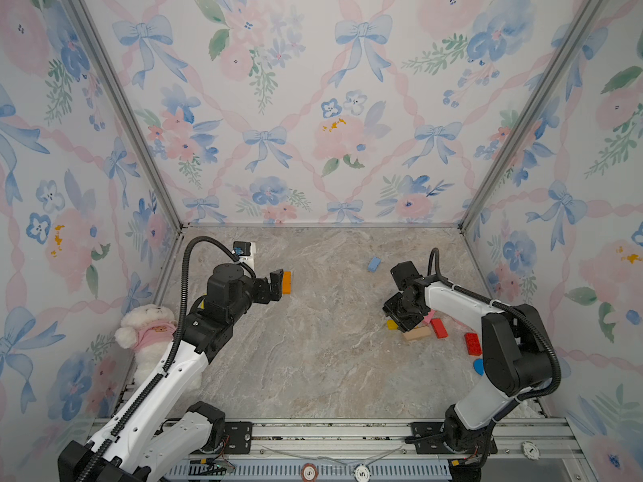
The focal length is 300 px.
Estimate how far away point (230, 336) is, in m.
0.569
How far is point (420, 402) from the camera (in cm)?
81.3
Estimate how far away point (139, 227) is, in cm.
98.8
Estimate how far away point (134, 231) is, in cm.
96.6
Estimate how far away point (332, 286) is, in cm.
104.2
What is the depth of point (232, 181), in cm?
110.3
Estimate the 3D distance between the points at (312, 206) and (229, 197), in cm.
32.4
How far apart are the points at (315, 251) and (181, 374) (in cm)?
74.4
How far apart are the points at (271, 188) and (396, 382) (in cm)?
77.6
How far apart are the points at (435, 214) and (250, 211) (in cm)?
75.6
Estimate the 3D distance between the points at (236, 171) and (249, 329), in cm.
55.5
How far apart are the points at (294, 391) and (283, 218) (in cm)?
67.1
